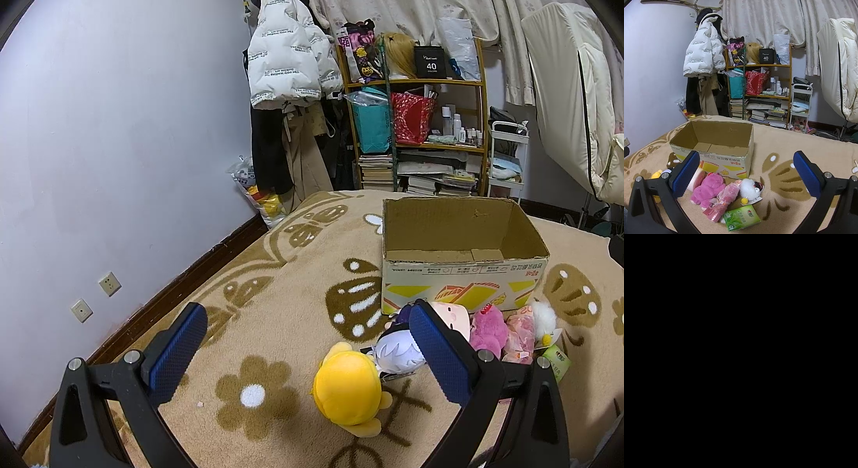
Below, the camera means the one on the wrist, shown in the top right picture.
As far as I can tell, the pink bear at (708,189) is 230 millimeters from the camera.
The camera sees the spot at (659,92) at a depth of 1026 millimeters.
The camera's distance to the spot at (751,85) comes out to 1122 millimeters.
